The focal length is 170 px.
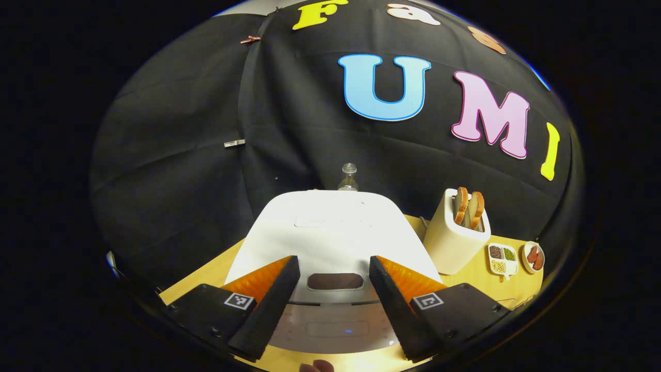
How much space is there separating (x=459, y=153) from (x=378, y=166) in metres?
0.309

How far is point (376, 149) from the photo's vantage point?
0.554 m

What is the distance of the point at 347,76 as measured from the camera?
45.0cm

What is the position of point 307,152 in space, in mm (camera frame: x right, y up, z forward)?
(-97, 177, 663)

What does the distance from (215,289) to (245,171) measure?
2.748 ft

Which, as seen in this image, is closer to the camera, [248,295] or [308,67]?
[248,295]

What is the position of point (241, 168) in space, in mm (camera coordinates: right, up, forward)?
(-471, 126, 778)

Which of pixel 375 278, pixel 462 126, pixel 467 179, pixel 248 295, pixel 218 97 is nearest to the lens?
pixel 248 295

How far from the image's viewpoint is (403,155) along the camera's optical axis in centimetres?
52.5

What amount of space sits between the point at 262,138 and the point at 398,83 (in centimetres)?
64.8

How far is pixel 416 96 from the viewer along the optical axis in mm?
402

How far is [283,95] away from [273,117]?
0.119 m

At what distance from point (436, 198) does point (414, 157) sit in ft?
0.661

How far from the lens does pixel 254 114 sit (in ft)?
2.156

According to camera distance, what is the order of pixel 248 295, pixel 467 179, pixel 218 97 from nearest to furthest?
pixel 248 295 < pixel 467 179 < pixel 218 97

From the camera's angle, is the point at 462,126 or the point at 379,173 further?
the point at 379,173

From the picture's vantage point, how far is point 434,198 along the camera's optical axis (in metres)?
0.545

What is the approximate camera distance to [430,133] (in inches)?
17.51

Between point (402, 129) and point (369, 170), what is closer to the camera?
point (402, 129)

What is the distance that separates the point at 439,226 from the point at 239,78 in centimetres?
102.2

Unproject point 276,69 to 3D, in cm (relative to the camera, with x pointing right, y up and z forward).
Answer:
(-23.7, 59.4, 50.6)

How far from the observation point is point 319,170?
2.245 ft

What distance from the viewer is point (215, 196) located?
680 millimetres
